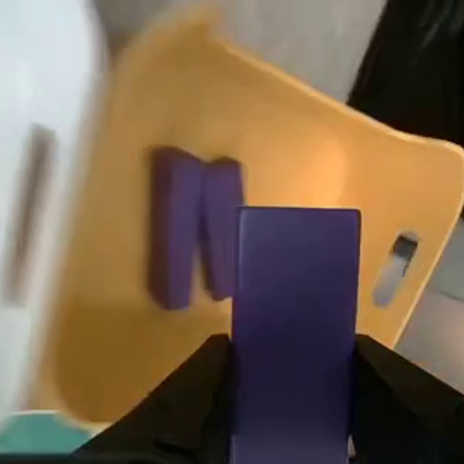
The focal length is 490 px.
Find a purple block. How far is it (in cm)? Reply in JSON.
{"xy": [296, 296], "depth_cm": 9.1}
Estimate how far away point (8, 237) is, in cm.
14.9
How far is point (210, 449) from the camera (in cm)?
6.9
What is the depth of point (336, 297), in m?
0.09
